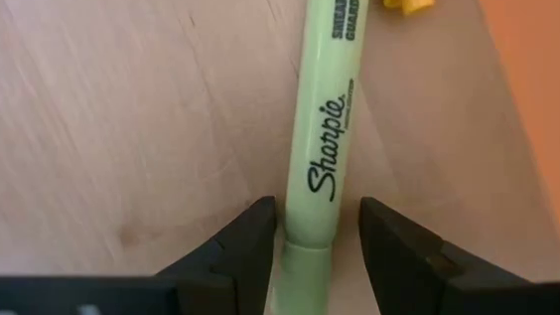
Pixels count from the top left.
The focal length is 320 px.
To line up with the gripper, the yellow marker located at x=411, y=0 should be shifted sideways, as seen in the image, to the left.
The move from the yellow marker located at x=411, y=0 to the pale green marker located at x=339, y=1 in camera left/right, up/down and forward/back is 2.2 centimeters to the left, 0.3 centimeters down and 0.5 centimeters back.
